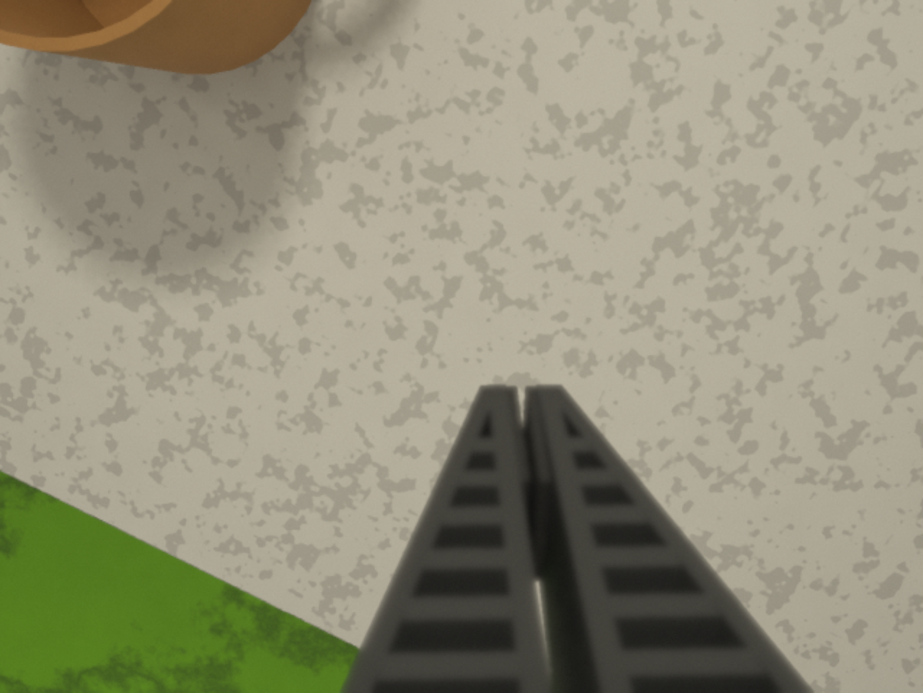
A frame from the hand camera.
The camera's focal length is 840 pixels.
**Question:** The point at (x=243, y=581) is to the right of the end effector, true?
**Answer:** No.

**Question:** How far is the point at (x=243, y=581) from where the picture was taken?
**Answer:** 13.0 inches.

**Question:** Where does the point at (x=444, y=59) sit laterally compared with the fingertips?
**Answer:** Left by 0.3 inches.

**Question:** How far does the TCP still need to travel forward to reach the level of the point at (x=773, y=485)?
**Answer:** 5.4 inches.

